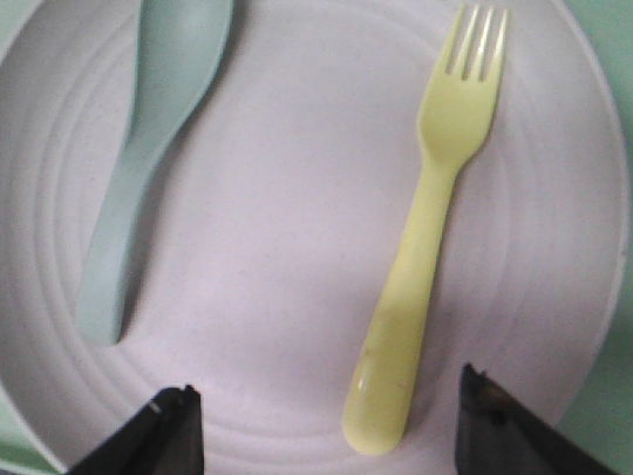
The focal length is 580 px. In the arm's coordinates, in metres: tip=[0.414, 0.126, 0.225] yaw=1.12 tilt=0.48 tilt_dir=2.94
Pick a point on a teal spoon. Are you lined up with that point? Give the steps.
Teal spoon: at (182, 40)
Spot straight below the gripper: (361, 381)
Offset right in the picture ≈ -0.060 m
Offset up in the picture ≈ 0.126 m
Picture right, in the arm's axes = (cos(yaw), sin(yaw)) = (cos(1.12), sin(1.12)) = (0.436, 0.900)
Picture up, in the arm's axes = (-sin(yaw), cos(yaw)) = (-0.900, 0.436)
Move = offset right · picture right + offset up · picture up = -0.060 · (0.436, 0.900) + 0.126 · (-0.900, 0.436) = (-0.140, 0.001) m
Target = tip + move = (0.414, 0.126) + (-0.140, 0.001) = (0.274, 0.127) m
Distance to move = √((-0.140)² + 0.001²) = 0.140 m
Lined up (within 0.02 m)? 0.140 ≥ 0.02, so no
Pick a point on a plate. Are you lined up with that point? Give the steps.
Plate: at (286, 184)
Spot straight below the gripper: (361, 381)
Offset right in the picture ≈ -0.026 m
Offset up in the picture ≈ 0.075 m
Picture right, in the arm's axes = (cos(yaw), sin(yaw)) = (cos(1.12), sin(1.12)) = (0.436, 0.900)
Picture up, in the arm's axes = (-sin(yaw), cos(yaw)) = (-0.900, 0.436)
Move = offset right · picture right + offset up · picture up = -0.026 · (0.436, 0.900) + 0.075 · (-0.900, 0.436) = (-0.079, 0.009) m
Target = tip + move = (0.414, 0.126) + (-0.079, 0.009) = (0.335, 0.135) m
Distance to move = √((-0.079)² + 0.009²) = 0.080 m
Lined up (within 0.02 m)? 0.080 ≥ 0.02, so no
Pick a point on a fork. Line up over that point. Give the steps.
Fork: at (455, 116)
Spot straight below the gripper: (361, 381)
Offset right in the picture ≈ 0.038 m
Offset up in the picture ≈ 0.095 m
Picture right, in the arm's axes = (cos(yaw), sin(yaw)) = (cos(1.12), sin(1.12)) = (0.436, 0.900)
Picture up, in the arm's axes = (-sin(yaw), cos(yaw)) = (-0.900, 0.436)
Move = offset right · picture right + offset up · picture up = 0.038 · (0.436, 0.900) + 0.095 · (-0.900, 0.436) = (-0.069, 0.076) m
Target = tip + move = (0.414, 0.126) + (-0.069, 0.076) = (0.345, 0.202) m
Distance to move = √((-0.069)² + 0.076²) = 0.103 m
Lined up before the move (within 0.02 m)? 0.103 ≥ 0.02, so no
